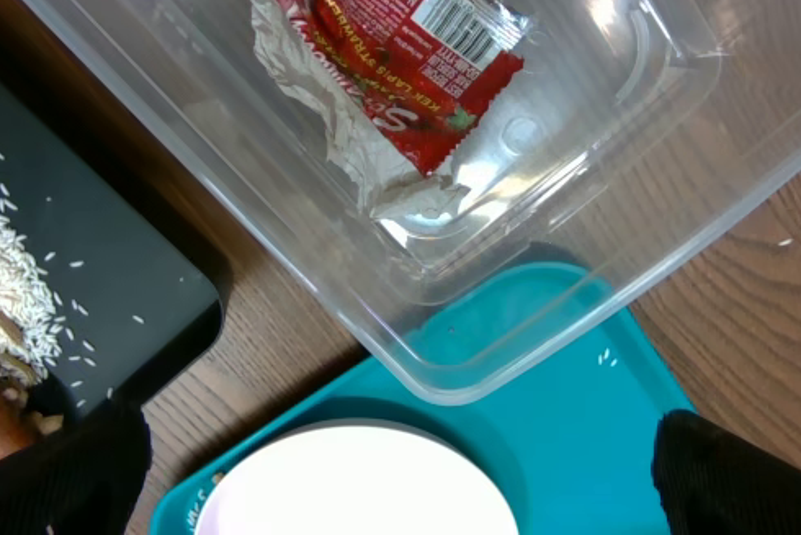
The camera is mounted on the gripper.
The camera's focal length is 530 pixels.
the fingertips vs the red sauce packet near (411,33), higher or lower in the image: Lower.
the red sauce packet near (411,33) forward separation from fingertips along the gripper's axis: 128 mm.
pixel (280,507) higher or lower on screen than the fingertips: Lower.
